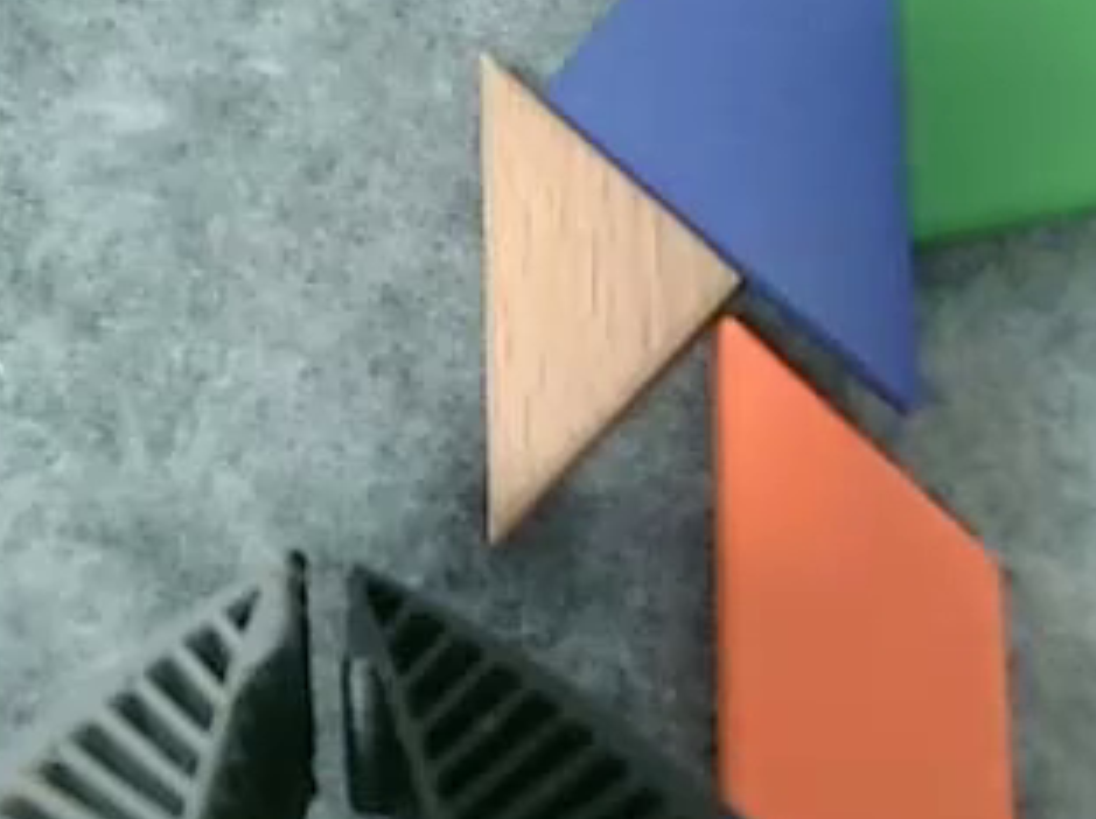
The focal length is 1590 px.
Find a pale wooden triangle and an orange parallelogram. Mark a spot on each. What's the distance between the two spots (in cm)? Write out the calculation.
Pale wooden triangle: at (600, 281), depth ≈ 13.6 cm
Orange parallelogram: at (866, 635), depth ≈ 12.8 cm
Difference in the image plane ≈ 3.6 cm
Depth difference = 13.6 − 12.8 = 0.8 cm
Distance = √(difference in the image plane² + depth difference²) = √(3.6² + 0.8²) = 3.7 cm
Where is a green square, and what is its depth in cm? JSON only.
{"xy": [1034, 64], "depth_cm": 14.2}
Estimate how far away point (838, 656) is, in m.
0.128
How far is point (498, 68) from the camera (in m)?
0.138
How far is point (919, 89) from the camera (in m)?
0.142
